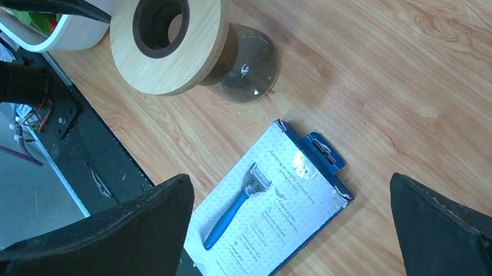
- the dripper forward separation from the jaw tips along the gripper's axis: 0.135 m.
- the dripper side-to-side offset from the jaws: Left 0.057 m.
